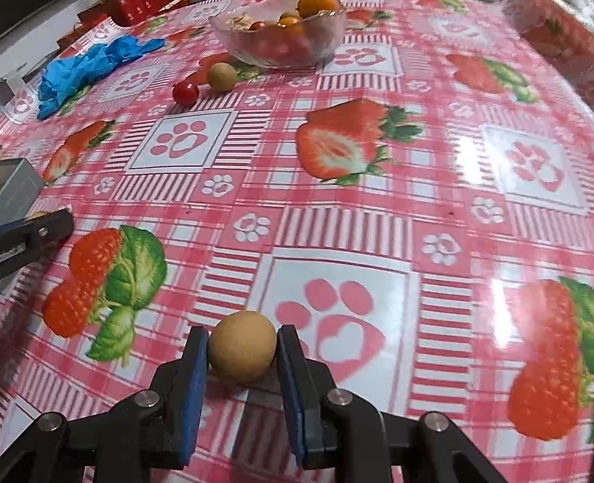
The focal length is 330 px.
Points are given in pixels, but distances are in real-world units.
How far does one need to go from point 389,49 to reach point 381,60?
30mm

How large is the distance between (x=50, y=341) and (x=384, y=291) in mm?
183

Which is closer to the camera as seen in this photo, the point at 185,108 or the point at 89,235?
the point at 89,235

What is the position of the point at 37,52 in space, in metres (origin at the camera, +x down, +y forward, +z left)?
(-1.295, 1.343, 1.604)

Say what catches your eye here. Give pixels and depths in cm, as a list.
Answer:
- red-checked strawberry-print tablecloth (355, 221): 16.1 cm

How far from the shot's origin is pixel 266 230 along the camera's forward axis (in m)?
0.166

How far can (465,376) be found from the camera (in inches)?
4.44

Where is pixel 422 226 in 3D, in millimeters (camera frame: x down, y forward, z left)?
(-8, 155, -63)

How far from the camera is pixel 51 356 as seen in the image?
136 millimetres

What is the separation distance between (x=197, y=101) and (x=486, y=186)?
232 mm

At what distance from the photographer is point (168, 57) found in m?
0.341

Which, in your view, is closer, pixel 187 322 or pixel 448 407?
pixel 448 407

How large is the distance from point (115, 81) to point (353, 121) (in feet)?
1.051

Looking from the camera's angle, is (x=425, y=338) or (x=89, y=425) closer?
(x=89, y=425)

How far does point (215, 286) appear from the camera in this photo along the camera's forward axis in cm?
15.1

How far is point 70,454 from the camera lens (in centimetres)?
4.8

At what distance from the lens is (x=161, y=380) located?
78mm

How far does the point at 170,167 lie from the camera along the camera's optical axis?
0.677 feet
